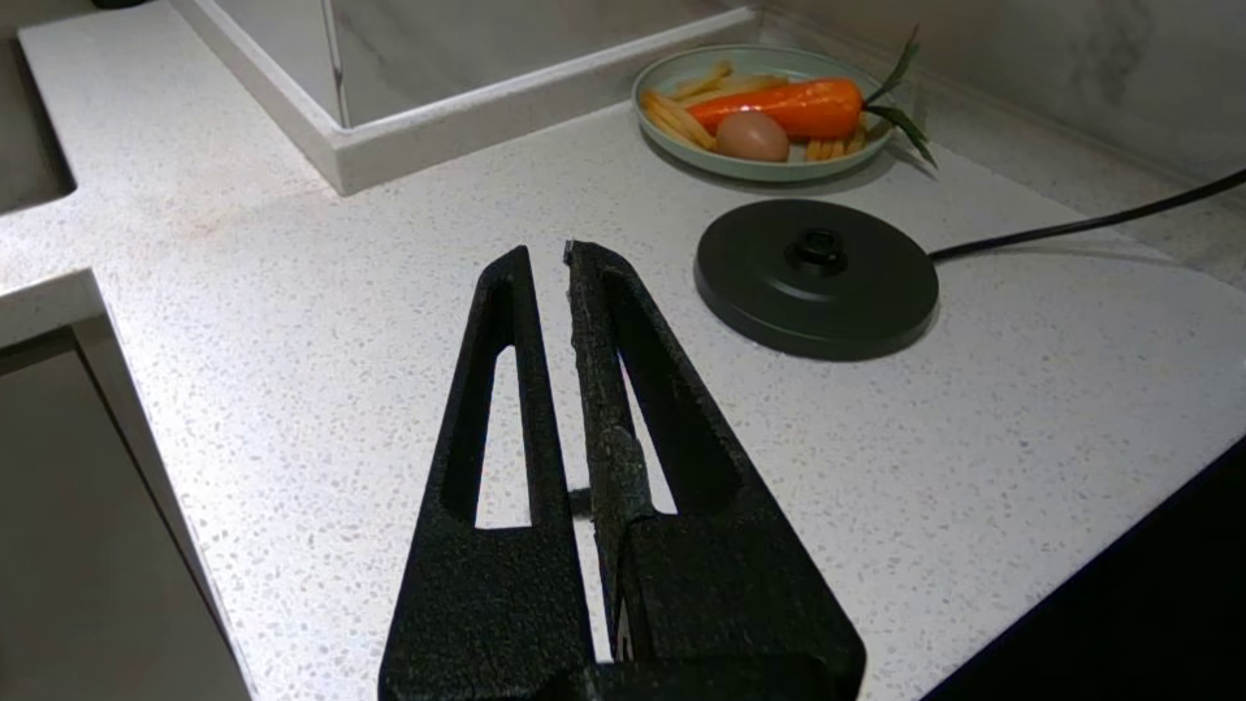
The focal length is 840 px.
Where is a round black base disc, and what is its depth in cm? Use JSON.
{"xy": [814, 276], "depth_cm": 47.2}
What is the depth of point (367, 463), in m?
0.402
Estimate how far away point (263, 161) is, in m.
0.623
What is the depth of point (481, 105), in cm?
60.7
